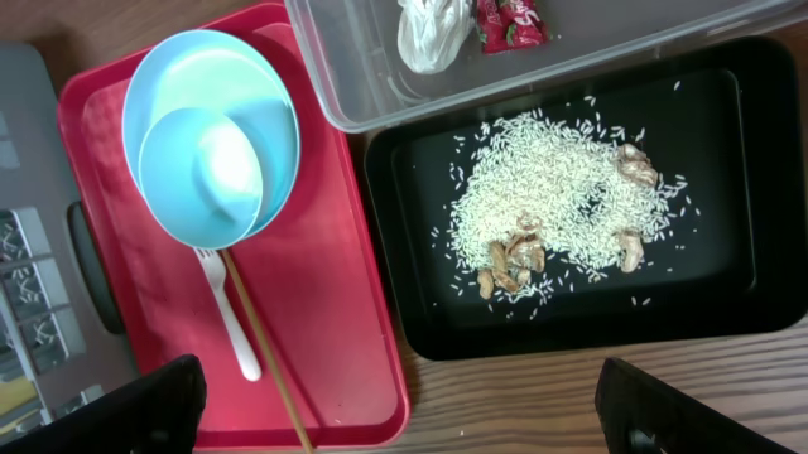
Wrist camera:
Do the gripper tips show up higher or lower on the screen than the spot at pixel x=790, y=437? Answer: Higher.
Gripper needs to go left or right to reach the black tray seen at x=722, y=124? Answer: Right.
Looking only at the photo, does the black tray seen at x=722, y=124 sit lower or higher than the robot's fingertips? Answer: Higher.
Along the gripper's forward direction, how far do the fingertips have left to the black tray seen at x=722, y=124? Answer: 0.21 meters.
